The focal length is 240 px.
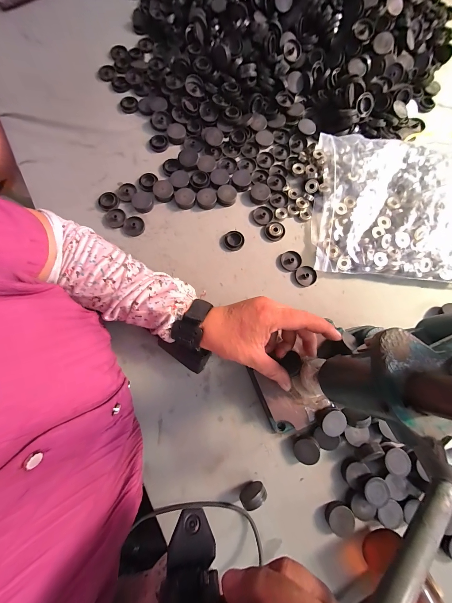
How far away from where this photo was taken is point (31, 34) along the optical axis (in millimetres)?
474

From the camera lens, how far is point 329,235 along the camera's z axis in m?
0.40

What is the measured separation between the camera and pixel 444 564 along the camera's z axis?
298mm

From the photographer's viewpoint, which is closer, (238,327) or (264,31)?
(238,327)

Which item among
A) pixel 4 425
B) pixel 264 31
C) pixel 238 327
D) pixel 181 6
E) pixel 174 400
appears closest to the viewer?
pixel 4 425

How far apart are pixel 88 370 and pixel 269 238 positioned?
314 mm

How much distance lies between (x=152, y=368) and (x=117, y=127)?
1.407 feet

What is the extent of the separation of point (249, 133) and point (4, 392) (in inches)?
19.35

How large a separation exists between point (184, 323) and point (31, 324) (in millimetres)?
137

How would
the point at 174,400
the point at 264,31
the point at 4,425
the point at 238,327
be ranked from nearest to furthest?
the point at 4,425, the point at 238,327, the point at 174,400, the point at 264,31

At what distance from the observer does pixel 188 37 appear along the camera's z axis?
0.45 m

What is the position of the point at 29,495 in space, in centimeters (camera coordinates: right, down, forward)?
(-13.7, 13.5, 16.7)

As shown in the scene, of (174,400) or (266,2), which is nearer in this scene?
(174,400)

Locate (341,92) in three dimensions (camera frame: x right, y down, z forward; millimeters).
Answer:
(199, -361, 413)

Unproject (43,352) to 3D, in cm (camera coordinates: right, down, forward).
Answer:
(-14.3, 4.0, 18.7)

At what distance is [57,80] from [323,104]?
19.41 inches

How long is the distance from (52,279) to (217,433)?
286 millimetres

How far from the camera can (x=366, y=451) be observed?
301mm

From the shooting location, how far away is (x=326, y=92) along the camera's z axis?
1.422 feet

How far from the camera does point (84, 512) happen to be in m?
0.20

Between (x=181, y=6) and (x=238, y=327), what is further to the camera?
(x=181, y=6)

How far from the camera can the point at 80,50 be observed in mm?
472

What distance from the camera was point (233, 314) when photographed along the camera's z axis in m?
0.28
